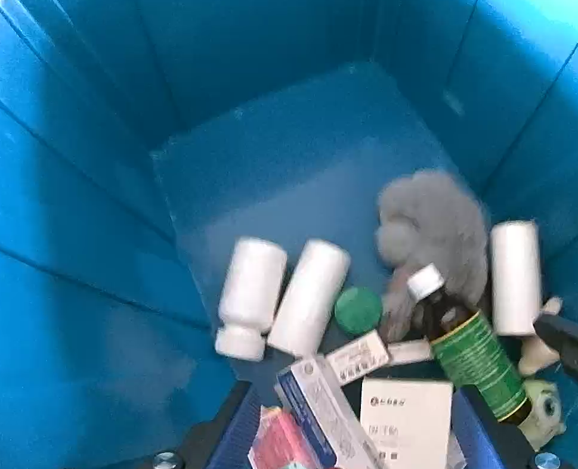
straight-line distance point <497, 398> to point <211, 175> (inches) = 14.3
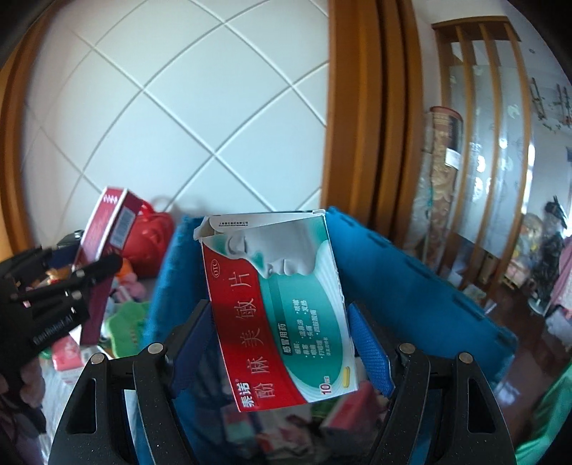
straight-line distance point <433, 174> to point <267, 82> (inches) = 36.4
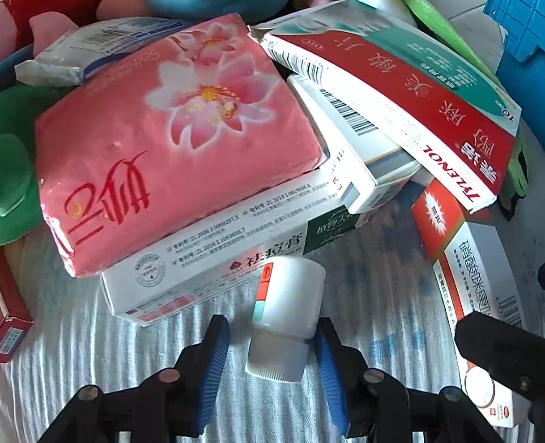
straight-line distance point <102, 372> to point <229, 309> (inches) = 3.3
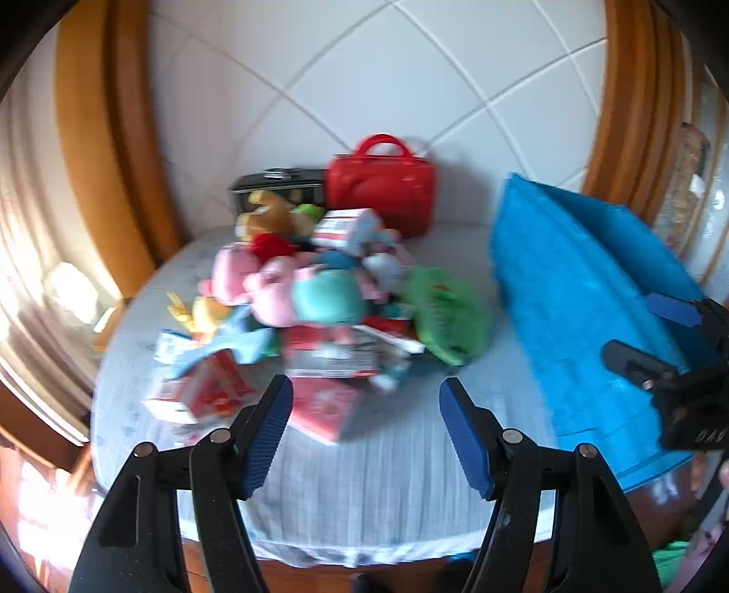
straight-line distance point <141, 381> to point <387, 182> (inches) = 29.8
